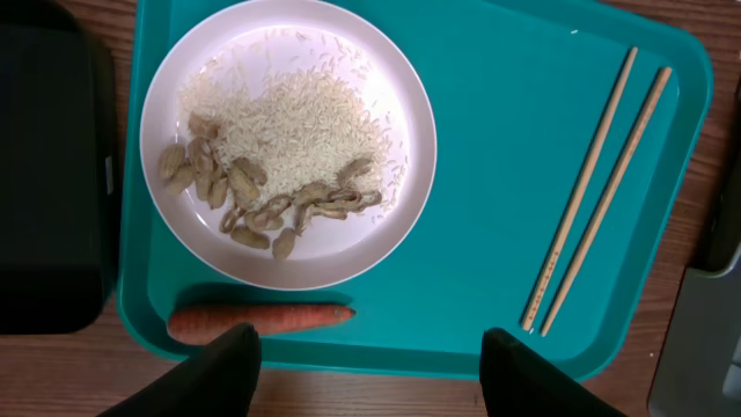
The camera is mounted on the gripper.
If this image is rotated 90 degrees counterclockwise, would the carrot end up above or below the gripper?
Below.
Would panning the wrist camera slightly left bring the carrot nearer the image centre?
Yes.
